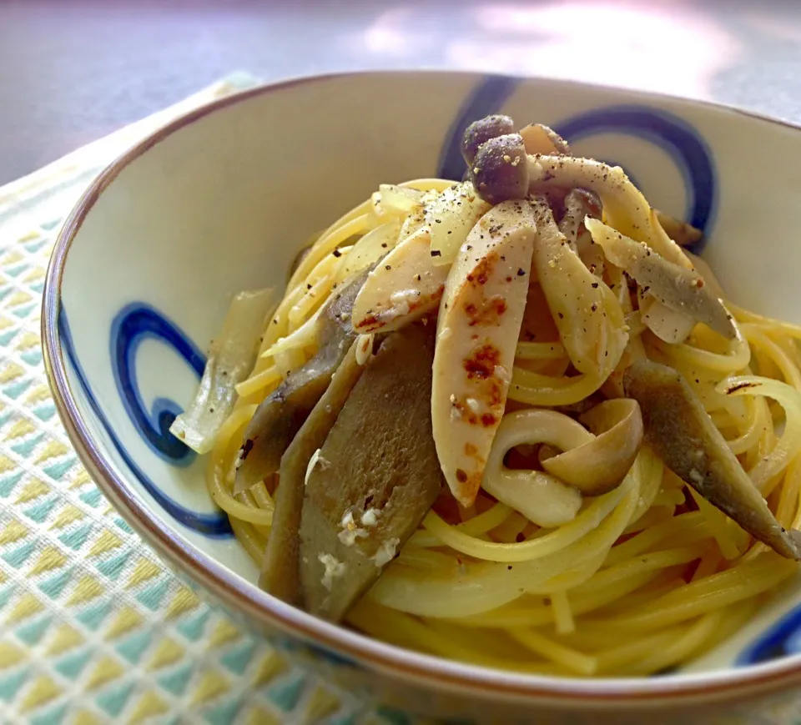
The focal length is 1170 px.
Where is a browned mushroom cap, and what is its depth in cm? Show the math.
Position in the image: (501, 169)
Opposite edges: (496, 203), (507, 133)
Span in the image = sqrt((507 - 496)**2 + (203 - 133)**2) = 71 px
Actual span ~ 1.4 cm
Depth = focal length * actual span / span in the image = 1170 * 1.4 / 71 = 23.1 cm
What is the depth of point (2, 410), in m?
0.273
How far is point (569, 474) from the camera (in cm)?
21.9
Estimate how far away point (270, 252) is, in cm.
30.9
